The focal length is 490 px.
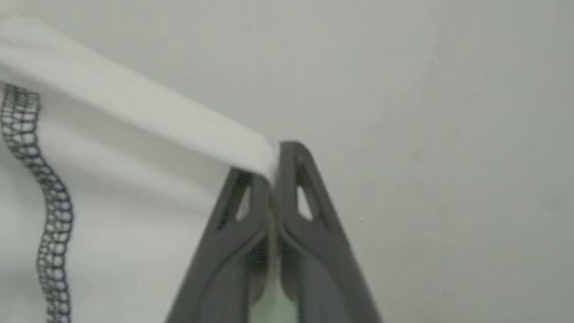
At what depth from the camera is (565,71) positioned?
36.1 cm

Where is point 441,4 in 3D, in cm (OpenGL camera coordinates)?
(11.8, 11.9, -36.4)

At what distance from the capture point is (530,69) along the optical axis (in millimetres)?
365

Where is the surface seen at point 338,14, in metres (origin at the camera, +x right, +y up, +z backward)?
(0.041, 0.115, -0.378)

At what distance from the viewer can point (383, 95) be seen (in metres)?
0.39

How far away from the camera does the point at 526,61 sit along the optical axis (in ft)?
1.20

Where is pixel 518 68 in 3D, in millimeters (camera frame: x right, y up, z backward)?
(173, 69, -363)

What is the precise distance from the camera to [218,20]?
0.39m

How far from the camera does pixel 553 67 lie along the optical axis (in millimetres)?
363

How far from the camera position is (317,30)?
1.255 ft

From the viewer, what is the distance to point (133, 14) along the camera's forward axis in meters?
0.41

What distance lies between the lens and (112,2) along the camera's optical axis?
1.332 ft
